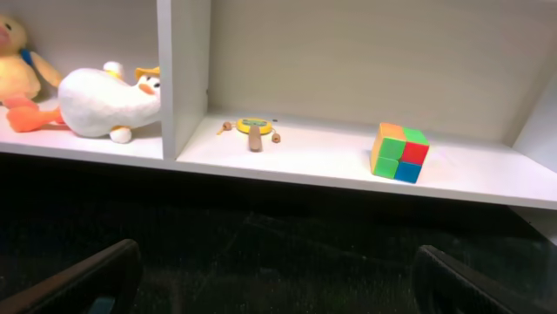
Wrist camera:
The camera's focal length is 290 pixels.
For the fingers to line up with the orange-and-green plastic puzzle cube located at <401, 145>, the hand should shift 13.8 centimeters right.
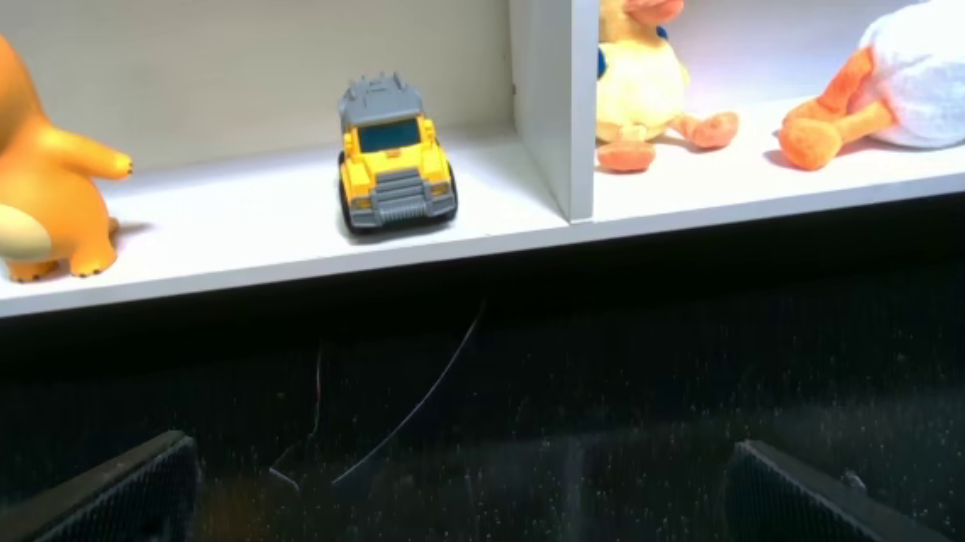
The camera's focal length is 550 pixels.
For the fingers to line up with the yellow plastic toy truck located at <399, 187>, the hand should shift 2.8 centimeters left.
